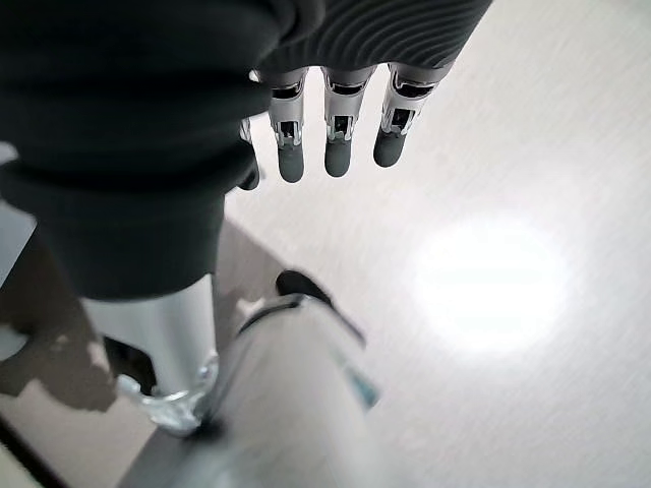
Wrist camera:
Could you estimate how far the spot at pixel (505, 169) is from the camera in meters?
0.532 m
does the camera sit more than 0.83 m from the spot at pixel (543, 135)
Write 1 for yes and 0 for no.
0
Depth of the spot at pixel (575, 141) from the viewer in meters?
0.518 m
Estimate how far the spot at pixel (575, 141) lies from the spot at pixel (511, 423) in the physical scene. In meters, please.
0.495 m
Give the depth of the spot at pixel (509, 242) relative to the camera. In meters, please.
0.535 m
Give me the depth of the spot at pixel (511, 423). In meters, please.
0.551 m
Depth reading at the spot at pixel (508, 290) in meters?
0.538 m
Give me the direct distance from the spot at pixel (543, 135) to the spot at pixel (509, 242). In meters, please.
0.188 m
